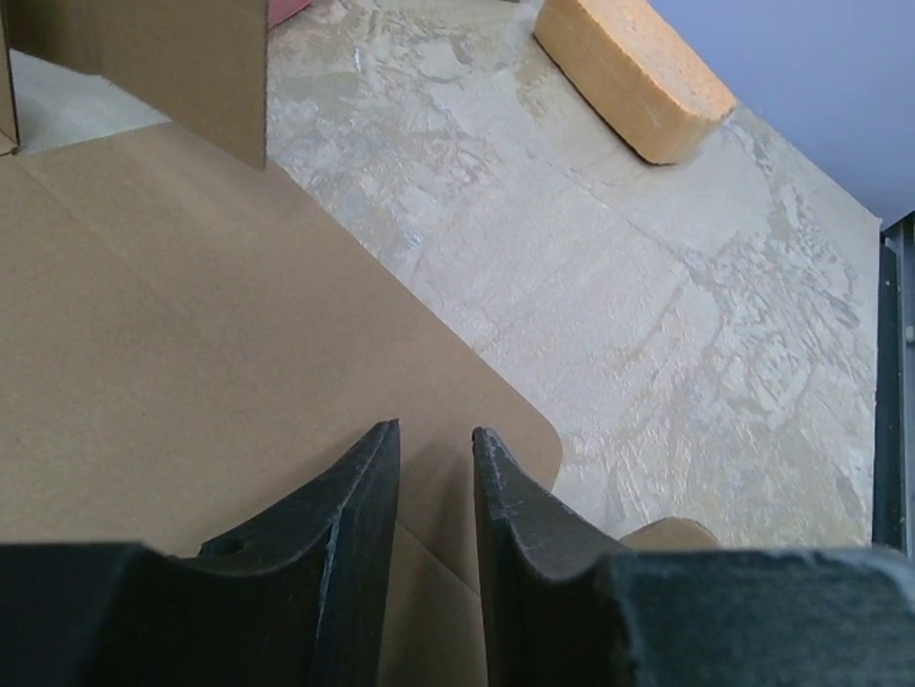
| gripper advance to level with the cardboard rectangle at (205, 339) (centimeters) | 2 |
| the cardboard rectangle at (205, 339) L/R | left |
